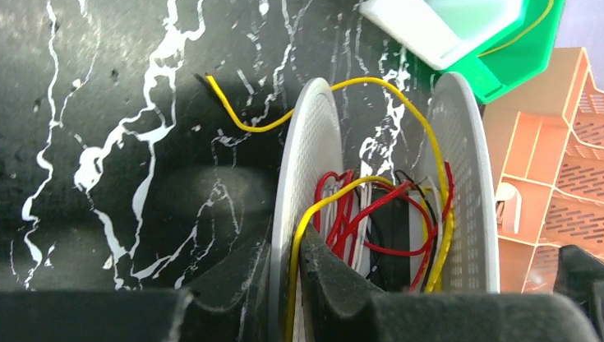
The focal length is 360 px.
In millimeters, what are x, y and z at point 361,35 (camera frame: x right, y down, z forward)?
(46, -104, 278)

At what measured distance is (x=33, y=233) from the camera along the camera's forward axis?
0.149 m

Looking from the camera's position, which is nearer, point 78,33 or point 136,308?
point 136,308

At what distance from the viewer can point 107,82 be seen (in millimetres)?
159

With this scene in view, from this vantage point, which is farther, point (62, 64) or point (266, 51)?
point (266, 51)

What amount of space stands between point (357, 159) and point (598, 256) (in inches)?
23.09

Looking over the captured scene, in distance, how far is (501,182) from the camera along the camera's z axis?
488mm

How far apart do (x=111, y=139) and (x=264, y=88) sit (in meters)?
0.095

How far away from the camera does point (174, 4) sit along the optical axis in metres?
0.174

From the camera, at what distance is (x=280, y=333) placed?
10.3cm

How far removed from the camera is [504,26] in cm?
28.3

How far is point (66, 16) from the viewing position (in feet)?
0.471

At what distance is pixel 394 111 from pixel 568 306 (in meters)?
0.314

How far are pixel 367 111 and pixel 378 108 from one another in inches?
0.64

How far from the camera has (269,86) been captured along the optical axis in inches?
8.86

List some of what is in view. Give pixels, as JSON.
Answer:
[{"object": "yellow cable", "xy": [376, 81]}]

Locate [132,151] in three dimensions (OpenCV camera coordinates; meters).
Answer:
(-0.084, -0.010, 0.173)
